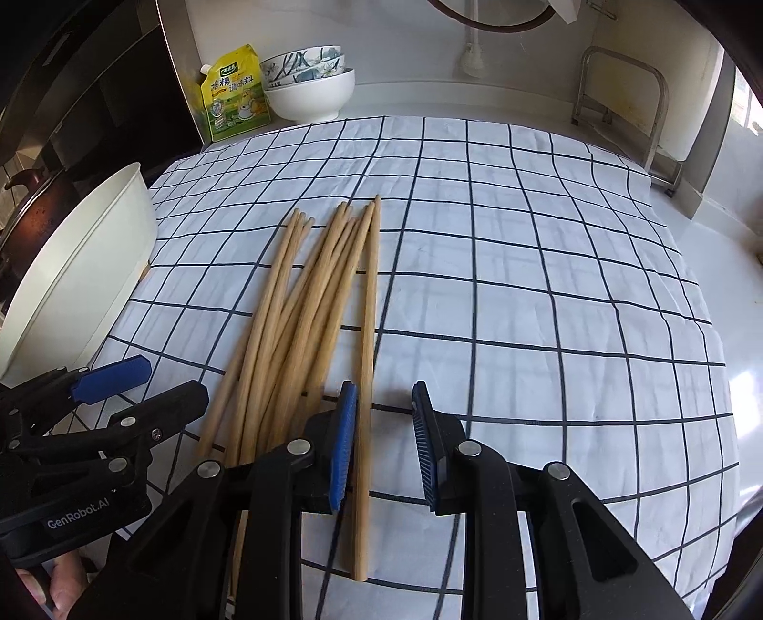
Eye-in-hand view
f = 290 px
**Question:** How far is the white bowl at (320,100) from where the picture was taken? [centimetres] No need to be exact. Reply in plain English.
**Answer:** The camera is 30 cm from the white bowl at (320,100).

